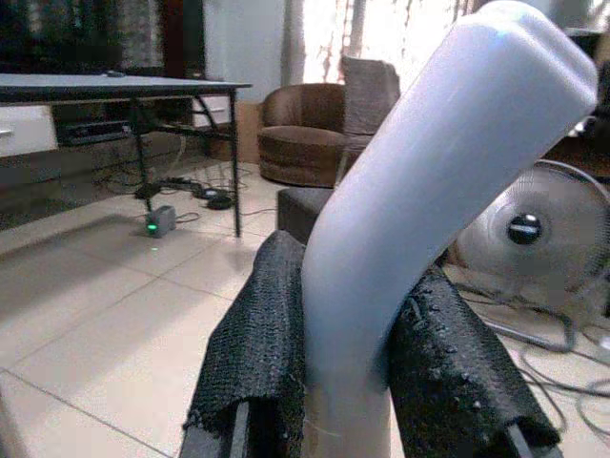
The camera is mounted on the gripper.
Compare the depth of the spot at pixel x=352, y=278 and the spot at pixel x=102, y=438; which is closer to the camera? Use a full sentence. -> Measured from the camera, the closer of the spot at pixel x=352, y=278 and the spot at pixel x=102, y=438 is the spot at pixel x=352, y=278.
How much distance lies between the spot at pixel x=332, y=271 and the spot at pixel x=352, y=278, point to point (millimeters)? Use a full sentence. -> The distance of the spot at pixel x=332, y=271 from the spot at pixel x=352, y=278 is about 4 mm.
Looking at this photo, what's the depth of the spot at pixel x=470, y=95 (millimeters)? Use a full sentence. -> The spot at pixel x=470, y=95 lies at roughly 61 mm from the camera.
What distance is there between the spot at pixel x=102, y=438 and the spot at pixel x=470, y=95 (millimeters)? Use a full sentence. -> Between the spot at pixel x=102, y=438 and the spot at pixel x=470, y=95, the distance is 941 mm.
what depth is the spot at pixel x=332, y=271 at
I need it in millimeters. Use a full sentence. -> The z-distance from the camera to the spot at pixel x=332, y=271 is 71 mm.
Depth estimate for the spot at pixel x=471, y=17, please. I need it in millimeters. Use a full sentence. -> The camera depth at the spot at pixel x=471, y=17 is 64 mm.
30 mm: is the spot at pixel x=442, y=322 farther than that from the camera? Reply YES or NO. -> YES
